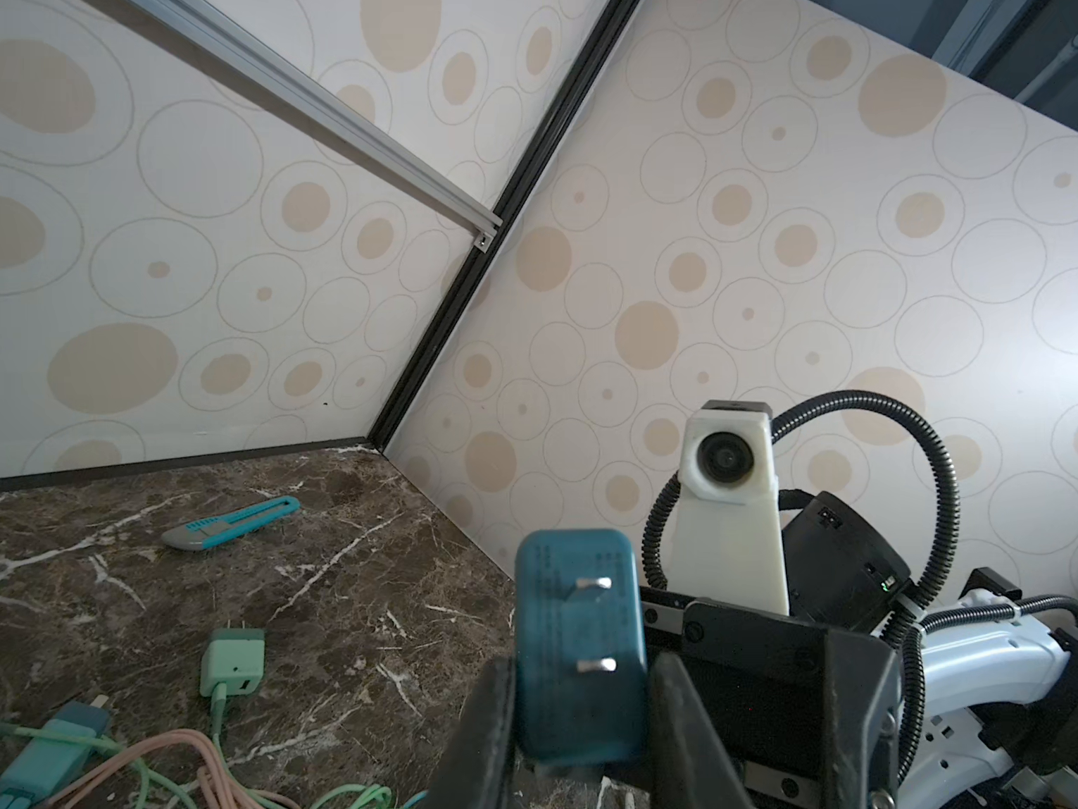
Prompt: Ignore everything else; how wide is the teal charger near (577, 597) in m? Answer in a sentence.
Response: The teal charger near (577, 597) is approximately 0.026 m in width.

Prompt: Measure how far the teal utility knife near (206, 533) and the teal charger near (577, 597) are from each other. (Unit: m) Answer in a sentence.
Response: distance from the teal utility knife near (206, 533) to the teal charger near (577, 597) is roughly 0.558 m

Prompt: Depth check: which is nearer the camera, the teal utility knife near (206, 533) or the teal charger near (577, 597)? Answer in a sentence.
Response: Between the teal utility knife near (206, 533) and the teal charger near (577, 597), the one closer to the camera is the teal charger.

